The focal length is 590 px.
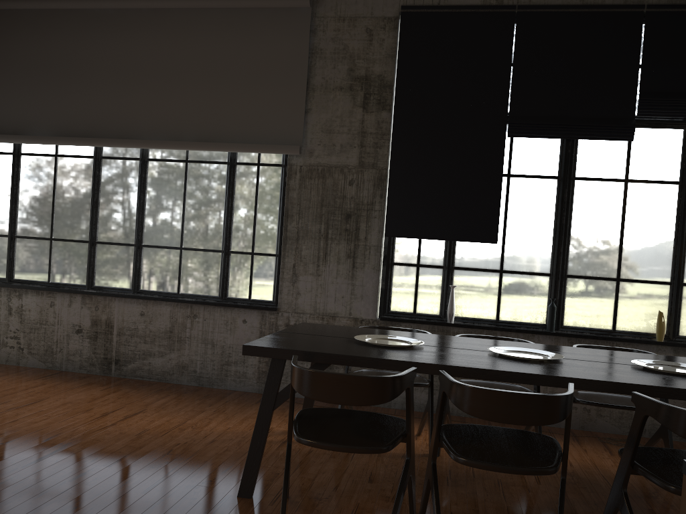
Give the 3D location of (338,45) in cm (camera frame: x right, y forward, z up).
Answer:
(-5, 660, 256)

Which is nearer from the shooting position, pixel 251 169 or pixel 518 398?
pixel 518 398

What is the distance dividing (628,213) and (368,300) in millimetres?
2869

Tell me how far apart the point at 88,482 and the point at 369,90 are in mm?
4726

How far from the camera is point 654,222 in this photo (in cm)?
615

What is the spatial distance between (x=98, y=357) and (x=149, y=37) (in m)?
3.84

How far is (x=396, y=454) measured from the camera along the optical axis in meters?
4.98

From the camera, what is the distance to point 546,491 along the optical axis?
438 cm

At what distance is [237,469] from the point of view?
4.38 metres

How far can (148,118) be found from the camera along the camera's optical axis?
22.9ft

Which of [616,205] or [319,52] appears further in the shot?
[319,52]

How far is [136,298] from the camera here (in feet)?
23.0

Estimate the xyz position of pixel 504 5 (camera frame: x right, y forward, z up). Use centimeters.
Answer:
(170, 628, 286)

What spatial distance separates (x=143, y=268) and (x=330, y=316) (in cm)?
239

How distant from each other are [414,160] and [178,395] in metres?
3.63

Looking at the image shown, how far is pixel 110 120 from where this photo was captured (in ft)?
23.1

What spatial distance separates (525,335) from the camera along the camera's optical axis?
6.29 metres

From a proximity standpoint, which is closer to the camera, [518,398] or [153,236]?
[518,398]

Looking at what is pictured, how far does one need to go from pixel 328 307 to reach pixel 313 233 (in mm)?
846

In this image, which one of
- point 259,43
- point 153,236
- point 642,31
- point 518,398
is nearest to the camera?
point 518,398

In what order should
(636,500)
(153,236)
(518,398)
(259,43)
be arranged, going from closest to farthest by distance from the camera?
1. (518,398)
2. (636,500)
3. (259,43)
4. (153,236)

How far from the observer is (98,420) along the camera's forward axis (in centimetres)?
534

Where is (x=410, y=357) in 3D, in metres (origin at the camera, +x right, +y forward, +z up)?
(0.44, 3.87, -0.53)
